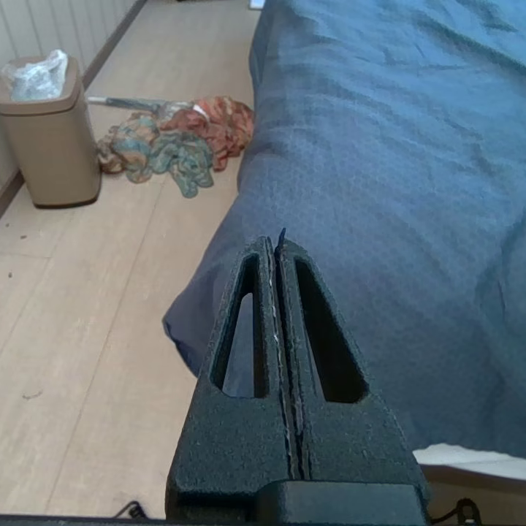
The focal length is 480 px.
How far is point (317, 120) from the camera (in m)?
0.446
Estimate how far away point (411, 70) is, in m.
0.490
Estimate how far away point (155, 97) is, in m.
1.562
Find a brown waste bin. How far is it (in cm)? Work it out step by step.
Position in the image: (46, 125)
Endpoints: (13, 147), (90, 127)
Span in the image = √((90 − 13)² + (147 − 127)²) = 80 px
Real span ≈ 19.0 cm
Depth = focal length × real span / span in the image = 480 × 19.0 / 80 = 114.0 cm
